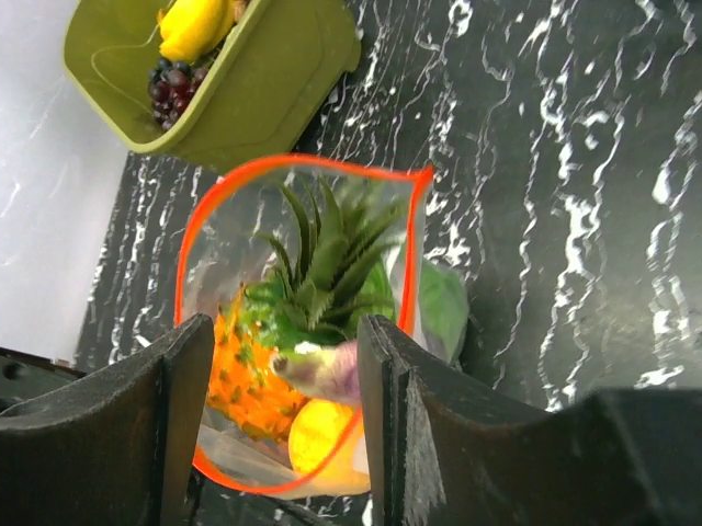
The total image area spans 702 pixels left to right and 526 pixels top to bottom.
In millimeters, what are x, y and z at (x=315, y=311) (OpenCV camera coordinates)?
(-20, 27, 258)

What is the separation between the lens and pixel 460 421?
0.062 metres

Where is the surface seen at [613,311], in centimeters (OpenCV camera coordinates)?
(19.5, 3.7, 37.0)

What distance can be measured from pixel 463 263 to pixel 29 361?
342 millimetres

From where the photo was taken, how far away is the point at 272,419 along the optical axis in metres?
0.270

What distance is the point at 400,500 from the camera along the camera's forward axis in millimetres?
93

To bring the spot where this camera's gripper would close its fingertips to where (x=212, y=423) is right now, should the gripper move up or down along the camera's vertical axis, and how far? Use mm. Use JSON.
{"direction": "down", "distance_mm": 69}

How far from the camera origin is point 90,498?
6.0cm

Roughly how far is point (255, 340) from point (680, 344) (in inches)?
11.52

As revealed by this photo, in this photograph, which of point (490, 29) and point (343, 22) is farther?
point (343, 22)

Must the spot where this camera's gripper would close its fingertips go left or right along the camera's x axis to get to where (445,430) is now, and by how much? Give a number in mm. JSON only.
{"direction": "right", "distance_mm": 34}

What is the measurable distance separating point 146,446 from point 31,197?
779 millimetres

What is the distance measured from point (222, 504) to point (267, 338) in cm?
36.3

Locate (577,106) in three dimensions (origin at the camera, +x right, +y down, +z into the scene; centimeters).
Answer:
(19.0, -13.2, 41.8)

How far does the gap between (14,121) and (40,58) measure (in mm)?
105

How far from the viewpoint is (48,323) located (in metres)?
0.740

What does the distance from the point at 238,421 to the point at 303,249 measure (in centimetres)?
10.4

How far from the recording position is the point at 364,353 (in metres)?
0.138

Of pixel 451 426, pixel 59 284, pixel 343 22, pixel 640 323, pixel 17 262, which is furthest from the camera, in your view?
pixel 59 284

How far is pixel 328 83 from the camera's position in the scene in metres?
0.534

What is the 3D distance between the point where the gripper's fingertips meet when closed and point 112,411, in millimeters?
78

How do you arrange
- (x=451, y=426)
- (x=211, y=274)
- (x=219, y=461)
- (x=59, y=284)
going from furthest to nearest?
1. (x=59, y=284)
2. (x=211, y=274)
3. (x=219, y=461)
4. (x=451, y=426)

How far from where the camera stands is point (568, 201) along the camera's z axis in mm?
404

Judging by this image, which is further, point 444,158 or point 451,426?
point 444,158

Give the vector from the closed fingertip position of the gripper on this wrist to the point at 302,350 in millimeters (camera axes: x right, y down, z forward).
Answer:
(-5, 28, 108)

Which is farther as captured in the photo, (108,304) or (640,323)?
(108,304)

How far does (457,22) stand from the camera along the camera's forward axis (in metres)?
0.499
